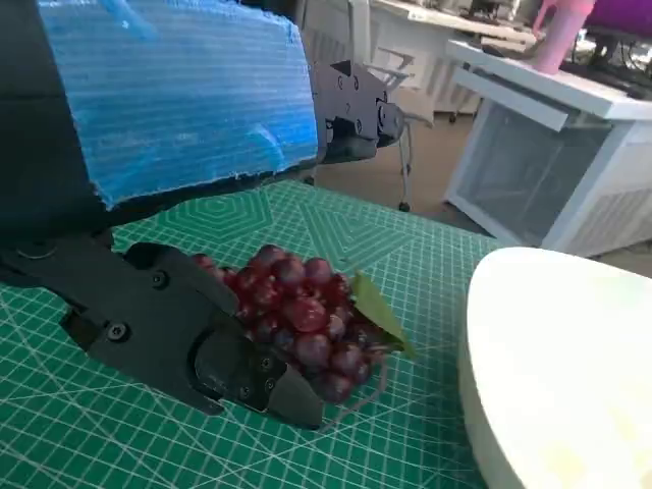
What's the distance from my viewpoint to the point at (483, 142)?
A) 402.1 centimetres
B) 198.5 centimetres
B

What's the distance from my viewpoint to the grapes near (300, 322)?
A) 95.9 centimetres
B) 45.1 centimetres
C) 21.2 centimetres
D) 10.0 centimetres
C

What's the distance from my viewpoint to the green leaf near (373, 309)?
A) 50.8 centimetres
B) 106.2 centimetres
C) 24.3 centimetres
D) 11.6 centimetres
C

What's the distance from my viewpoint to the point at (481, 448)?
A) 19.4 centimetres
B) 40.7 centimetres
A

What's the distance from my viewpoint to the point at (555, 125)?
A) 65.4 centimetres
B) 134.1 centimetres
B

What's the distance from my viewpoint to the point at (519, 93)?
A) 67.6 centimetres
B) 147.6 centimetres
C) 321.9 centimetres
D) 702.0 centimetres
B

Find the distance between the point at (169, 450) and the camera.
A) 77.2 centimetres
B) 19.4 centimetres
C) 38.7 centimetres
B

